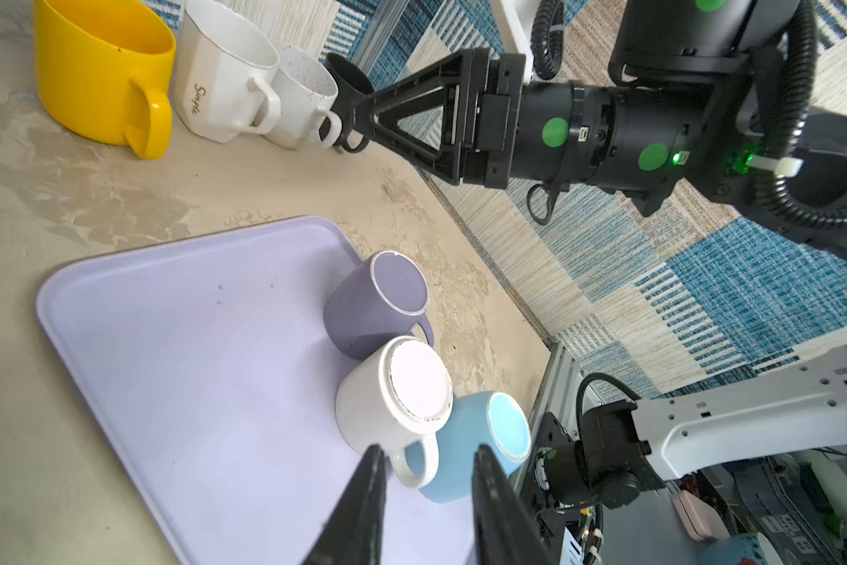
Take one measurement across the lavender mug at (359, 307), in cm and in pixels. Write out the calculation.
True size ≈ 11.2 cm
Endpoints: (323, 315), (428, 294)
Size in the image = sqrt((428 - 323)^2 + (315 - 294)^2) = 107 px
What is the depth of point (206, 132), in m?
0.370
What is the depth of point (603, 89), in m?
0.199
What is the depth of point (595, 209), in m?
0.607
